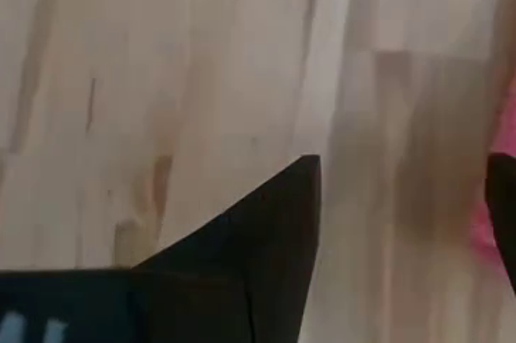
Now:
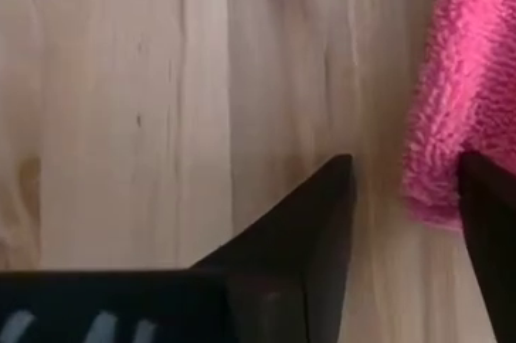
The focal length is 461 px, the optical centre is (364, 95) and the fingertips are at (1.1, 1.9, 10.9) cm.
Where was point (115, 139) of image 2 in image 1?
[233, 153]
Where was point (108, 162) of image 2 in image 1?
[224, 170]
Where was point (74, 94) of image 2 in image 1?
[207, 112]
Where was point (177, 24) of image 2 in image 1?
[298, 71]
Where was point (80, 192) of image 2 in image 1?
[198, 191]
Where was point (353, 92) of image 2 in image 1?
[433, 147]
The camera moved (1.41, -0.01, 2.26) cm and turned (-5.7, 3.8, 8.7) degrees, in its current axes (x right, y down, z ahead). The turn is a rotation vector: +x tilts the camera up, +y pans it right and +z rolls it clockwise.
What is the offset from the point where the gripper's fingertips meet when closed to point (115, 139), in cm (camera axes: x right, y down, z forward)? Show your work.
Same point in image 1: (233, 153)
Lens distortion: small
Without the rotation = (233, 153) rotated by (5.7, -3.8, -8.7) degrees = (208, 129)
Shift in x = 208 − 115 = 93 px
Pixels from centre = 208 − 364 = -156 px
Depth = (focal length × move right − pixels from centre × move ahead) ÷ shift = (461 × 1.41 − (-156) × 2.26) ÷ 93 = (650.01 − (-352.56)) ÷ 93 = 1002.57 ÷ 93 = 10.8 cm
Right of the camera = (x − centre x) × depth ÷ focal length = (115 − 364) × 10.8 ÷ 461 = -5.8 cm
Down from the camera = (y − centre y) × depth ÷ focal length = (139 − 95) × 10.8 ÷ 461 = 1.0 cm
Offset = (right, down, depth) − fingertips = (-5.8, 1.0, 10.8) − (1.1, 1.9, 10.9) = (-6.9, -0.9, -0.1) cm
Would closing now pinch that exact spot? no
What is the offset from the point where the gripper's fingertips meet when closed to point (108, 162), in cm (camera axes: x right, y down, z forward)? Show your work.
Same point in image 1: (224, 170)
Lens distortion: small
Without the rotation = (224, 170) rotated by (5.7, -3.8, -8.7) degrees = (202, 148)
Shift in x = 202 − 108 = 94 px
Pixels from centre = 202 − 364 = -162 px
Depth = (focal length × move right − pixels from centre × move ahead) ÷ shift = (461 × 1.41 − (-162) × 2.26) ÷ 94 = (650.01 − (-366.12)) ÷ 94 = 1016.13 ÷ 94 = 10.8 cm
Right of the camera = (x − centre x) × depth ÷ focal length = (108 − 364) × 10.8 ÷ 461 = -6.0 cm
Down from the camera = (y − centre y) × depth ÷ focal length = (162 − 95) × 10.8 ÷ 461 = 1.6 cm
Offset = (right, down, depth) − fingertips = (-6.0, 1.6, 10.8) − (1.1, 1.9, 10.9) = (-7.1, -0.3, -0.1) cm
Would closing now pinch that exact spot? no
